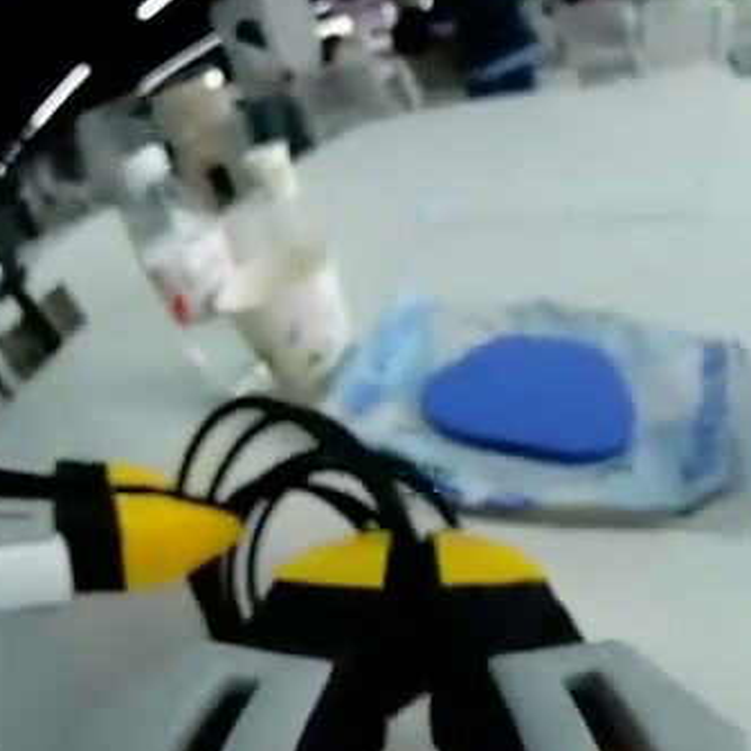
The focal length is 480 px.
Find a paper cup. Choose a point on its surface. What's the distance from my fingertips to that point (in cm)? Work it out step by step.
Where the fingertips would meet: at (441, 515), depth ≈ 12.8 cm
Paper cup: at (282, 300), depth ≈ 24.1 cm
Ahead = object depth − fingertip depth = 24.1 − 12.8 = 11.3 cm
Right of the fingertips ≈ -7.3 cm
Down from the fingertips ≈ -6.6 cm
Distance = √(ahead² + right² + down²) = √(11.3² + (-7.3)² + (-6.6)²) = 15.0 cm
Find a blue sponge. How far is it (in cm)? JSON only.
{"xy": [531, 396], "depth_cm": 22.6}
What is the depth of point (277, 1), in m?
4.001
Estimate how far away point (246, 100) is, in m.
3.189
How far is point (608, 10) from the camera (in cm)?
218.9
